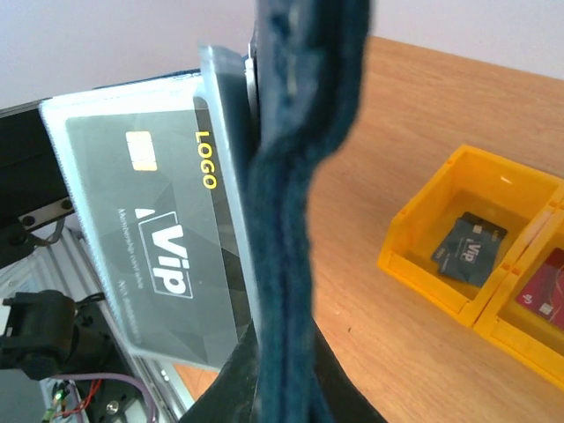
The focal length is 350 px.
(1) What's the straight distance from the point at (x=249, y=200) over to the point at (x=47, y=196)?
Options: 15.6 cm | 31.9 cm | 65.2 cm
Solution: 15.6 cm
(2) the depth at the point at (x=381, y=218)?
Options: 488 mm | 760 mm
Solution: 488 mm
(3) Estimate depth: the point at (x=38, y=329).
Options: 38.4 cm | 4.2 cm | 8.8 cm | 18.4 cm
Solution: 38.4 cm
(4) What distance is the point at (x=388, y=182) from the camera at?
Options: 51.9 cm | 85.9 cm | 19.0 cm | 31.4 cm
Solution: 51.9 cm
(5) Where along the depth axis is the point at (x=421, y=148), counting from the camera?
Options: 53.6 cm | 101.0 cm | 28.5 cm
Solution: 53.6 cm
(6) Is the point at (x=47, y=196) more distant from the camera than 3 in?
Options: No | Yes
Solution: Yes
